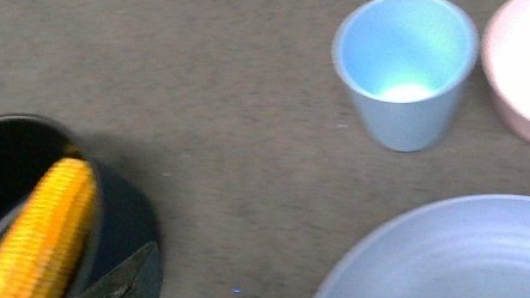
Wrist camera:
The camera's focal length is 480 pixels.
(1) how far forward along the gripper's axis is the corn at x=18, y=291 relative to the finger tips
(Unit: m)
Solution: 0.130
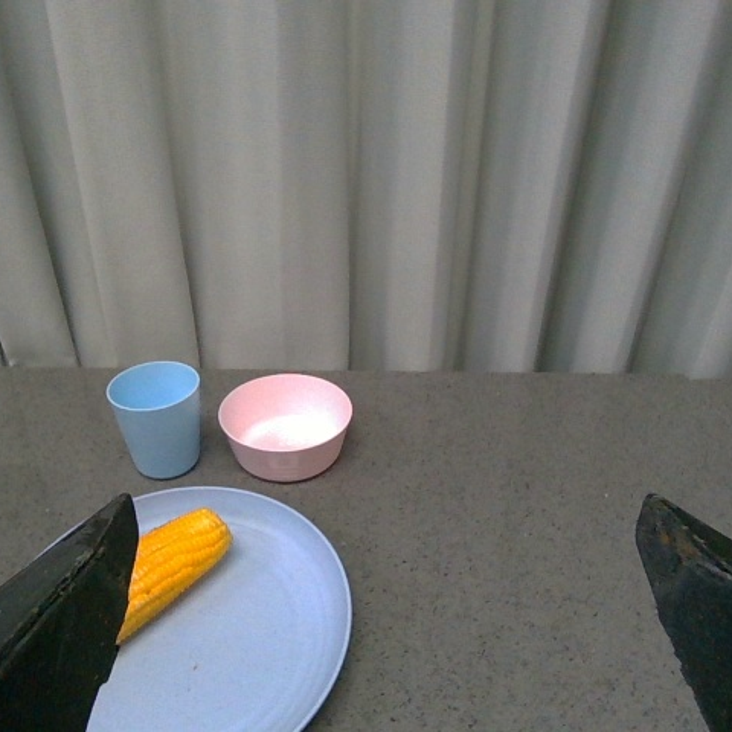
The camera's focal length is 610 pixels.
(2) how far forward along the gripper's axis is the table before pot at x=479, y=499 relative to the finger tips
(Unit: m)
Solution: 0.313
